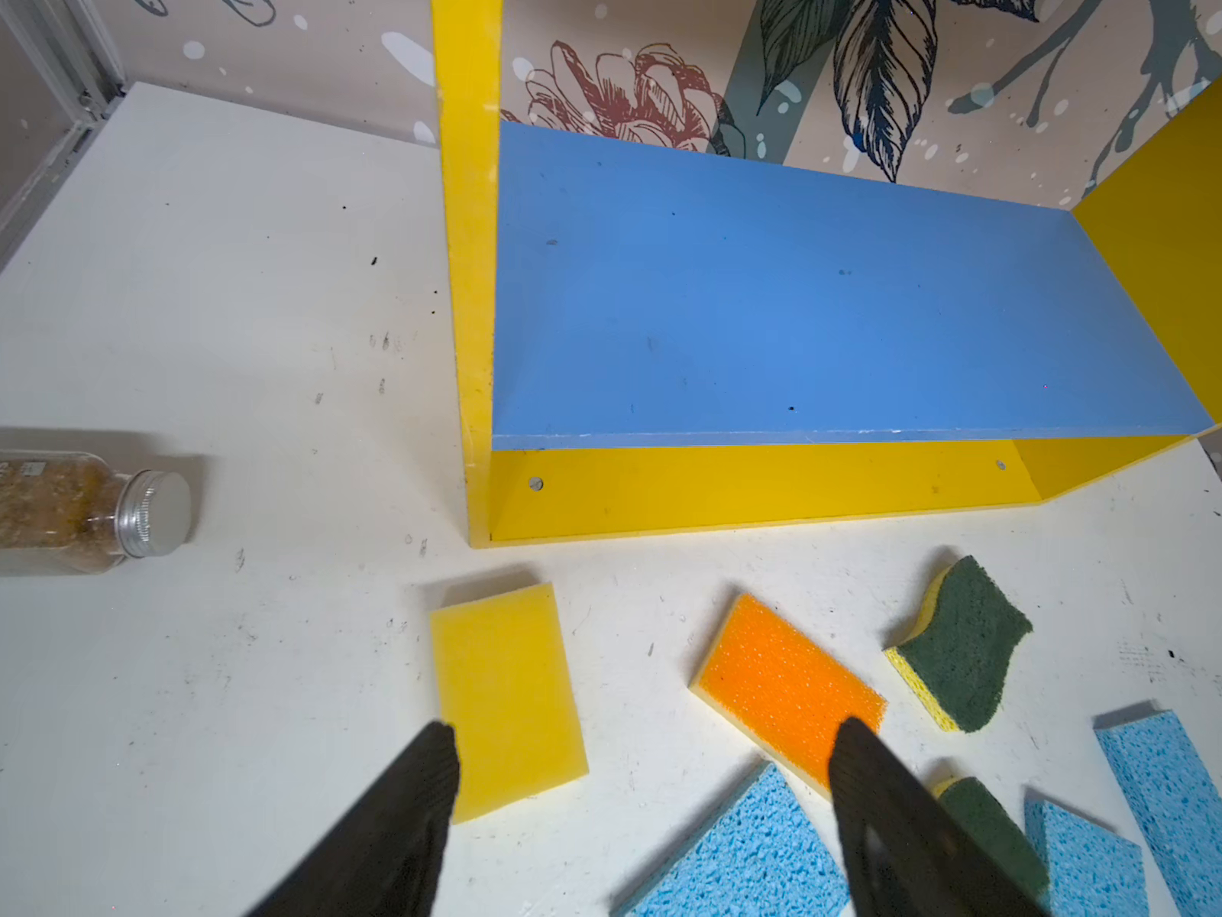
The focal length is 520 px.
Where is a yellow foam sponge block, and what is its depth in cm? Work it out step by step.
Position in the image: (509, 708)
Endpoints: (441, 715), (571, 689)
Size in the image = √((571 - 441)² + (715 - 689)²) = 133 px
True size ≈ 6.9 cm
Depth = focal length · true size / size in the image = 520 · 6.9 / 133 = 27.0 cm
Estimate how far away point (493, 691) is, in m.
0.28
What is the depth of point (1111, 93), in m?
0.52
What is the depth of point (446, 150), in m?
0.11
